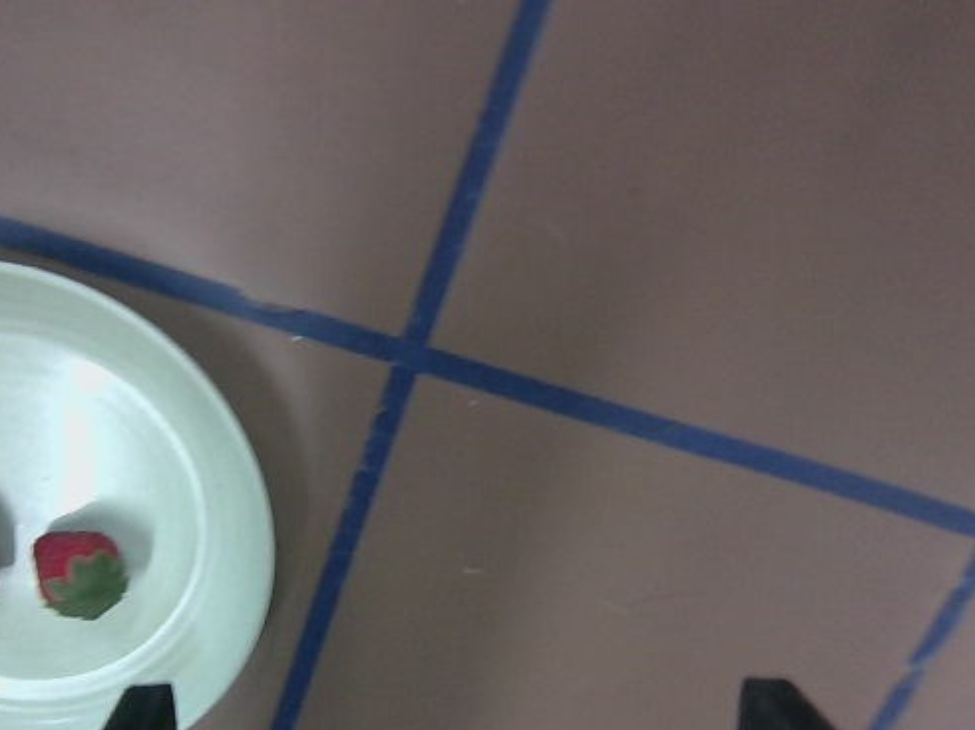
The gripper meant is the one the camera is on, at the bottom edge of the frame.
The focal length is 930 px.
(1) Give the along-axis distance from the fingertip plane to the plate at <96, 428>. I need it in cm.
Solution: 18.1
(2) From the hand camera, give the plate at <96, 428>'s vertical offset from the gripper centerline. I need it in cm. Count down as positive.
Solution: -1.8
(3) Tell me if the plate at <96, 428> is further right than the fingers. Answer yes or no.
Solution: no
